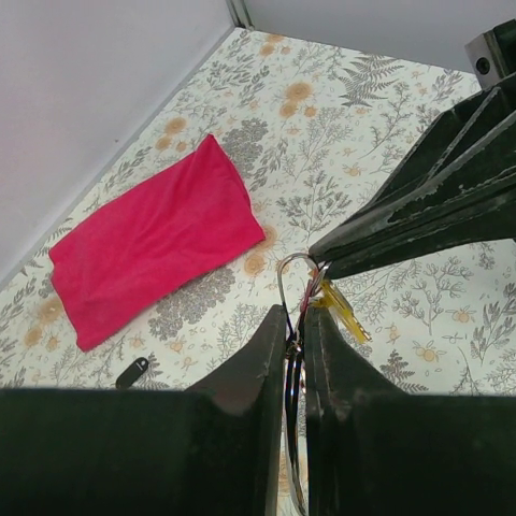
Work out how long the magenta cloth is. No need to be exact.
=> about 30 centimetres
